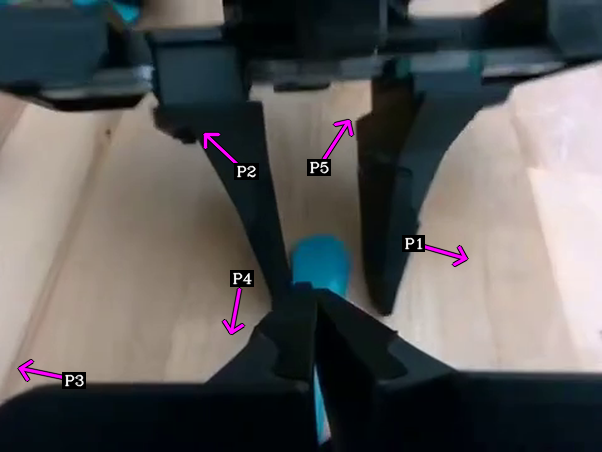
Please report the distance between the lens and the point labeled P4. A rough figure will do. 14 centimetres.
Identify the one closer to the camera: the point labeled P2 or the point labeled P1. The point labeled P2.
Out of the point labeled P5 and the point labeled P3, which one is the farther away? The point labeled P5.
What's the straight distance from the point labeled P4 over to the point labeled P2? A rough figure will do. 7 centimetres.
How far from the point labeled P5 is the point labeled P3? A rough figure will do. 16 centimetres.
